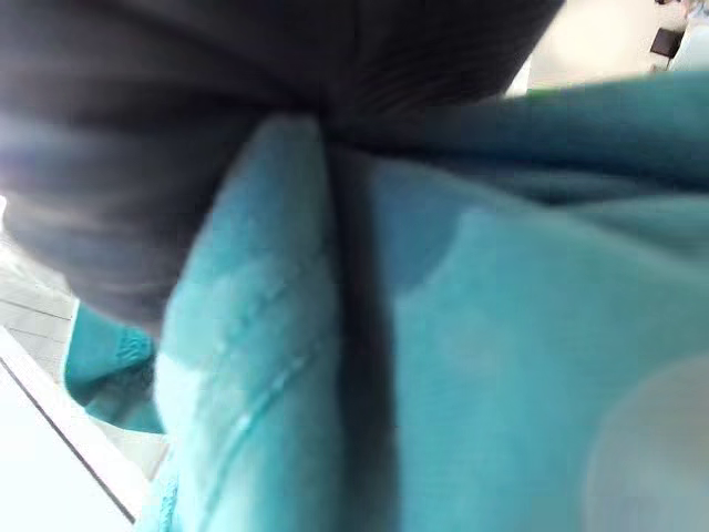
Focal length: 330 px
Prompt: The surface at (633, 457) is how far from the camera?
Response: The depth of the surface at (633, 457) is 0.036 m.

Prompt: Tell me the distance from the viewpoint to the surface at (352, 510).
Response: The surface at (352, 510) has a depth from the camera of 0.046 m.

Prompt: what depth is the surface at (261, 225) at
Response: The estimated depth of the surface at (261, 225) from the camera is 0.048 m.

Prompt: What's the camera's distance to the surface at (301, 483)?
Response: From the look of it, the surface at (301, 483) is 0.044 m from the camera.

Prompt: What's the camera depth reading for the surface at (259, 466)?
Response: From the viewpoint of this photo, the surface at (259, 466) is 0.046 m away.

